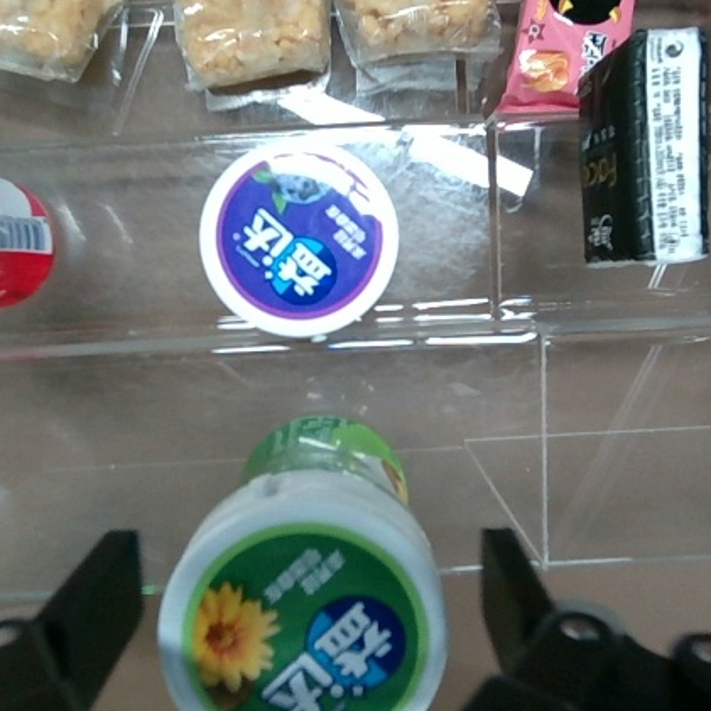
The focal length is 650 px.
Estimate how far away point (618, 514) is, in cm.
35.4
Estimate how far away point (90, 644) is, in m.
0.11
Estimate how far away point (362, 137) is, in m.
0.34
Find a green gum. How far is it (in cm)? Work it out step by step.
Location: (304, 615)
Endpoints: (174, 570), (436, 570)
Span in the image = 436 - 174 = 262 px
Real span ≈ 4.9 cm
Depth = focal length · real span / span in the image = 650 · 4.9 / 262 = 12.2 cm
